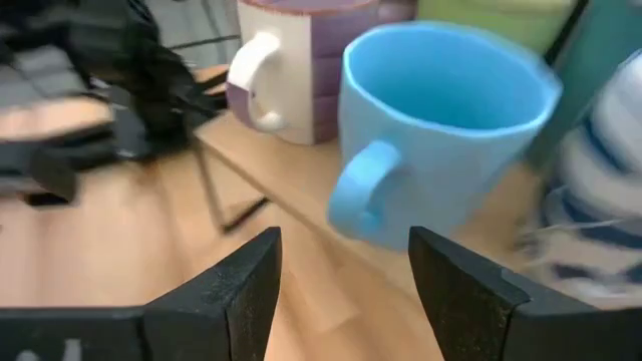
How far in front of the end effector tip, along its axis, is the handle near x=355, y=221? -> Approximately 0.4 inches.
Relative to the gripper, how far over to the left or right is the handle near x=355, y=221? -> Right 0.1 inches.
